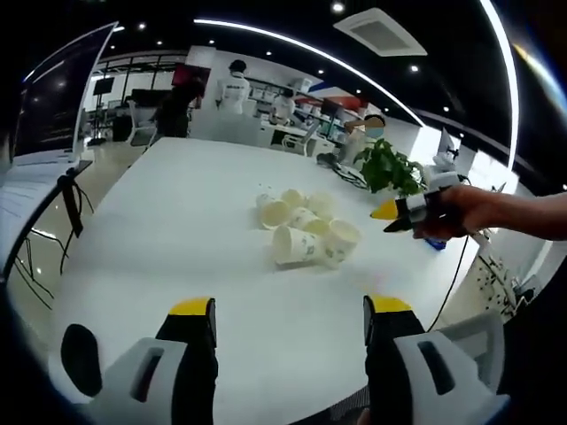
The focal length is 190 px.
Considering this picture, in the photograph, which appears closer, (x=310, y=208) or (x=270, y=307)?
(x=270, y=307)

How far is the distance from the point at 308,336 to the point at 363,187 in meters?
0.966

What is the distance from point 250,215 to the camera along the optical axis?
18.29 inches

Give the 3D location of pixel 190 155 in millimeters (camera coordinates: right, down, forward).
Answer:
(-427, -247, 716)

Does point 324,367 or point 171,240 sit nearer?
point 324,367

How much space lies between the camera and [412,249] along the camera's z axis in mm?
563

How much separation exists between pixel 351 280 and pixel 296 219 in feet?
0.601

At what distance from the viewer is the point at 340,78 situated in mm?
4511

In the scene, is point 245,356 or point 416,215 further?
point 416,215

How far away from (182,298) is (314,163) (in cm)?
110.9

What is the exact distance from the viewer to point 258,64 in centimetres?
381.6

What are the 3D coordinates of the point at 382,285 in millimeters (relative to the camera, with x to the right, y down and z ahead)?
(214, 168, 366)

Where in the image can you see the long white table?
(159, 239)

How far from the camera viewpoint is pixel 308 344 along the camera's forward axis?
21.9 centimetres

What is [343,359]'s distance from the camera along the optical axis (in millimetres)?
203

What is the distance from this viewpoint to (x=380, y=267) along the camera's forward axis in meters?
0.424

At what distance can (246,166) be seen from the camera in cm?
76.8

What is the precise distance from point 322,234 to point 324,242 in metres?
0.035
